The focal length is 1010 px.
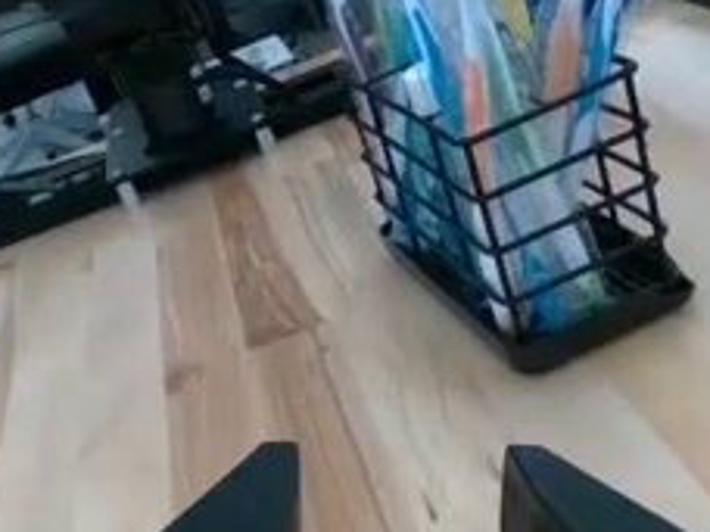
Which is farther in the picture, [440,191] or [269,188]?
[269,188]

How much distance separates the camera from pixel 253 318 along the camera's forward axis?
0.517 meters

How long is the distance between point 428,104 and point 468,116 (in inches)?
2.27

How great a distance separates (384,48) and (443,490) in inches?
7.94

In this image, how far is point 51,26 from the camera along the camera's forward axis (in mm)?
1116

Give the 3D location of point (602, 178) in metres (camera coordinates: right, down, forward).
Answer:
(0.101, -0.035, 0.422)

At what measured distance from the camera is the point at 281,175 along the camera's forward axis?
67.8cm

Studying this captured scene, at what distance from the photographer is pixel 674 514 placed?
1.033 feet

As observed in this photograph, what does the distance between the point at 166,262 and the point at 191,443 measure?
7.93 inches

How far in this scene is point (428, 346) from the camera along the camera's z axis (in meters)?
0.442

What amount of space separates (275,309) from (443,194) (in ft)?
0.421

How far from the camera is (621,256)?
1.372 ft

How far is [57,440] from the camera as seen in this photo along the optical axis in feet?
1.543

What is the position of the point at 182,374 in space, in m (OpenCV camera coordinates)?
(-0.085, 0.053, 0.487)

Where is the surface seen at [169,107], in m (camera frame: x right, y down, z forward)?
(-0.136, -0.115, 0.733)

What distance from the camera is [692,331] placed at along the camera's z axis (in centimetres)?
39.3

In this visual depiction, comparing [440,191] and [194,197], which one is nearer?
[440,191]

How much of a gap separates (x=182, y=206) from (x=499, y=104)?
366mm

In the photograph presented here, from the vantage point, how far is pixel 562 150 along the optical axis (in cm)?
37.3

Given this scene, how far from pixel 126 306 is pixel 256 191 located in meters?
0.136
